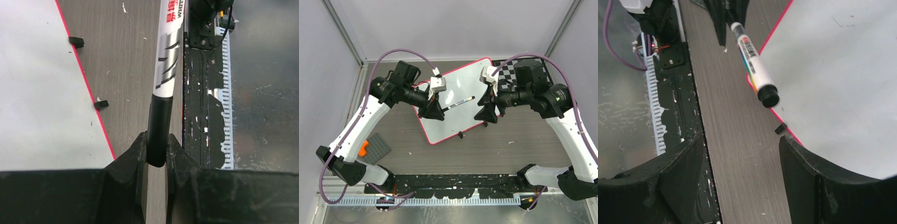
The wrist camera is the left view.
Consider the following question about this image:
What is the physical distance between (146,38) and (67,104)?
0.823 feet

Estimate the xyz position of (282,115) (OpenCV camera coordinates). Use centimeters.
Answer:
(36.3, 0.8, 53.1)

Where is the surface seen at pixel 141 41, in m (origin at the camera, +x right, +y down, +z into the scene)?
(-0.019, -0.169, 0.484)

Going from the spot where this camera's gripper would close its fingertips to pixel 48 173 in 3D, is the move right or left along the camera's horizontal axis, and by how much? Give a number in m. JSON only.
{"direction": "left", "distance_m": 0.022}

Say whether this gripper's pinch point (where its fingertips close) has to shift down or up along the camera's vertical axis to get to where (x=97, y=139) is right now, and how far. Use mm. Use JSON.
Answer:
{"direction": "down", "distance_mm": 33}

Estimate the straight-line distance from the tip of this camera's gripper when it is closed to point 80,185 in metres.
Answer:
0.117

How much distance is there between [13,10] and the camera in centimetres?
32.8

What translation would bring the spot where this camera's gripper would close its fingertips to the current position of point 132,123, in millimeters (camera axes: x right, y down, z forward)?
(-41, 5, 298)

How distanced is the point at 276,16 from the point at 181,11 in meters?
0.674

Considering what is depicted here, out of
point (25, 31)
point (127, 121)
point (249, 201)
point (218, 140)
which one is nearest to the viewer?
point (249, 201)

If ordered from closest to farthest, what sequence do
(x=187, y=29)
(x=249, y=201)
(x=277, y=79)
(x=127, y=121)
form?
(x=249, y=201) → (x=127, y=121) → (x=187, y=29) → (x=277, y=79)

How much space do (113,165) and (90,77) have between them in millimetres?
387

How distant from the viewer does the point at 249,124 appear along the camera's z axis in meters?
0.504

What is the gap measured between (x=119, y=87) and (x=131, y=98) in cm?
3.6

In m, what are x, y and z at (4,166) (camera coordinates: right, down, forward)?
(-0.172, 0.064, 0.245)

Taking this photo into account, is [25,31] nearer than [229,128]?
Yes

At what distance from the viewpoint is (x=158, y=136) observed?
10.8 centimetres

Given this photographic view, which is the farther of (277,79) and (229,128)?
(277,79)

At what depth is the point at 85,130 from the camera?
1.205 feet

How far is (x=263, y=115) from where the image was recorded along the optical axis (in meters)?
0.518

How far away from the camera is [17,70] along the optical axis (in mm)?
300

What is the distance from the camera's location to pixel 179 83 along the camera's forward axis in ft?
1.594

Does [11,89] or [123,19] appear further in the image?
[123,19]

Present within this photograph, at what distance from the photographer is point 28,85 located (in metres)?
0.305

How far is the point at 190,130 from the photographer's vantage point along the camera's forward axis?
472 millimetres

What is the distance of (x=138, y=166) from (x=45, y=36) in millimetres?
367

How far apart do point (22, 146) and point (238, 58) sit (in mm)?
519
